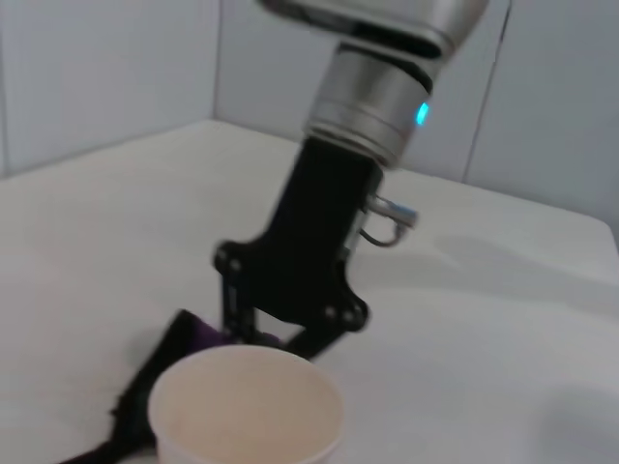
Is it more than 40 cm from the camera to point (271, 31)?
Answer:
Yes
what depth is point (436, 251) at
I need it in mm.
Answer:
Roughly 605 mm.
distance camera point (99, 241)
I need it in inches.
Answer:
About 19.9 in from the camera.
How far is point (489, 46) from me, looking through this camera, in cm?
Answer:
78.0 cm.
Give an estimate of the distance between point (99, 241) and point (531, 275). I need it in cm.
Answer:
That's roughly 41.3 cm.
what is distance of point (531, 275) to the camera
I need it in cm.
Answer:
I'd say 59.3 cm.
